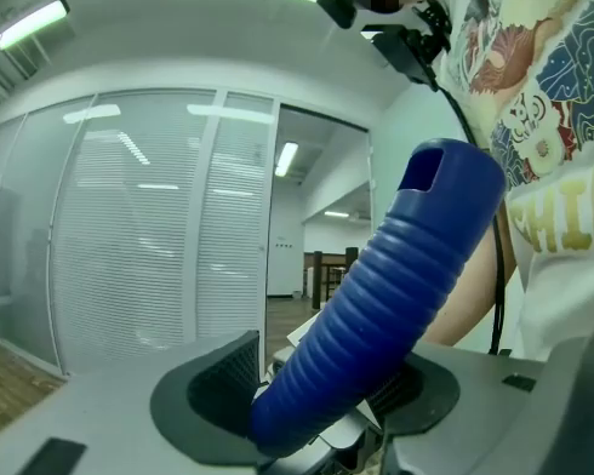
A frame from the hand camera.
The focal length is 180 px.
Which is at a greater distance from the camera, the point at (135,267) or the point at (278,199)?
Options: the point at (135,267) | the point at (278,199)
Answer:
the point at (278,199)
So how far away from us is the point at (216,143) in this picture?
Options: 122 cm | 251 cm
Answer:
122 cm
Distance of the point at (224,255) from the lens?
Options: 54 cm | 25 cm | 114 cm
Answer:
114 cm
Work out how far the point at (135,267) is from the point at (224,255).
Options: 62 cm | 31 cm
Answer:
62 cm
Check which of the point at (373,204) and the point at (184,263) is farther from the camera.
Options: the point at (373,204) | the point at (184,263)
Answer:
the point at (373,204)
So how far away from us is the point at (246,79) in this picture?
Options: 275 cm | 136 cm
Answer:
136 cm
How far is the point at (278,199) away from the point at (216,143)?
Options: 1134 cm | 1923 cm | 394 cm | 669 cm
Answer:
394 cm
